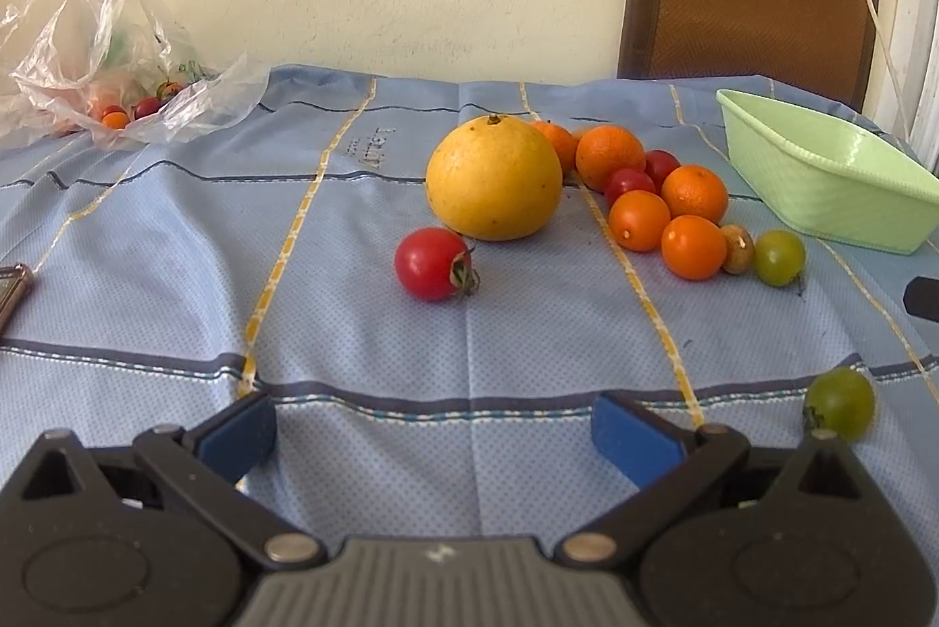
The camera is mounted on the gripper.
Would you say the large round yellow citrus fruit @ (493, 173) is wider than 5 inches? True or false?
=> False
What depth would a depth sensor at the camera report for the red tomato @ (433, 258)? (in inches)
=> 7.2 inches
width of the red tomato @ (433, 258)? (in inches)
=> 1.1 inches
